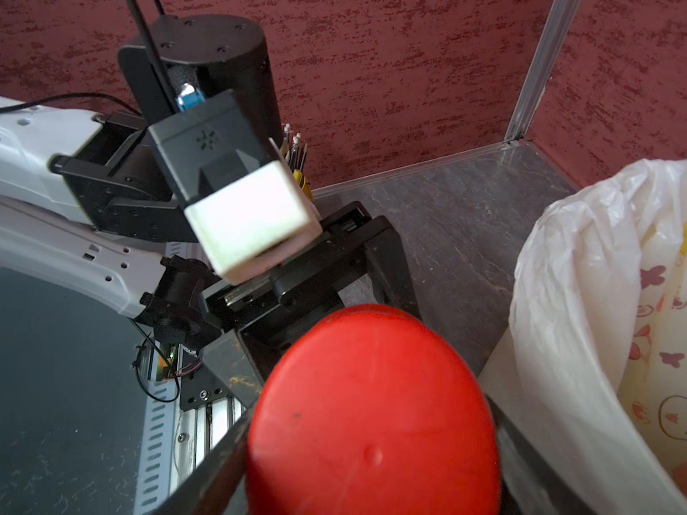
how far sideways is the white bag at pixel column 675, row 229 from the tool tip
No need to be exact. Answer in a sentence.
Centering the tool tip on the white bag at pixel column 675, row 229 calls for a sideways translation of 227 mm right.

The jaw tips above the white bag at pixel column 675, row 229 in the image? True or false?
False.

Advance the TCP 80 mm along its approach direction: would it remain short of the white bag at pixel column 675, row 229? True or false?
true

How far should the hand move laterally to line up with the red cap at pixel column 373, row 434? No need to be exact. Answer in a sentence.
The off-center distance of the red cap at pixel column 373, row 434 from the gripper centerline is 1 mm right.

